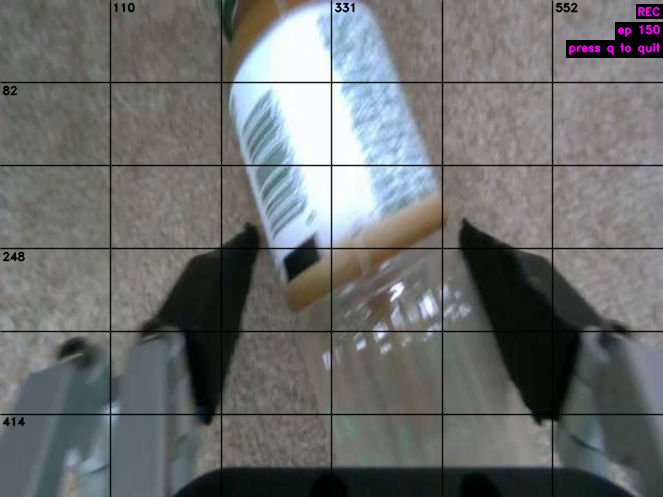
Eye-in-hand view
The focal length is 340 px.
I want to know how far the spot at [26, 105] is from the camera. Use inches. In this image, the depth of the spot at [26, 105] is roughly 5.1 inches.
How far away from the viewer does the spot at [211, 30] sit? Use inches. The depth of the spot at [211, 30] is 5.3 inches.
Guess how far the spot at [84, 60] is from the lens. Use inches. The z-distance from the camera to the spot at [84, 60] is 5.2 inches.
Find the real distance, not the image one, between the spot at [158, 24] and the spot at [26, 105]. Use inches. As the crow flies, the spot at [158, 24] to the spot at [26, 105] is 2.2 inches.
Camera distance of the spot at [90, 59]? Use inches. The spot at [90, 59] has a depth from the camera of 5.2 inches.
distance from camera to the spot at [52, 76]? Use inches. The spot at [52, 76] is at a depth of 5.2 inches.
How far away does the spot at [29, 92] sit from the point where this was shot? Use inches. The distance from the camera to the spot at [29, 92] is 5.2 inches.
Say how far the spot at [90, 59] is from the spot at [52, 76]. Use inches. A string stretched from the spot at [90, 59] to the spot at [52, 76] would measure 0.6 inches.
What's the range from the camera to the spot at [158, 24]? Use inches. The depth of the spot at [158, 24] is 5.2 inches.
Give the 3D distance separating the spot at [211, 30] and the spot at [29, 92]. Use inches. From the spot at [211, 30] to the spot at [29, 92] it is 2.9 inches.
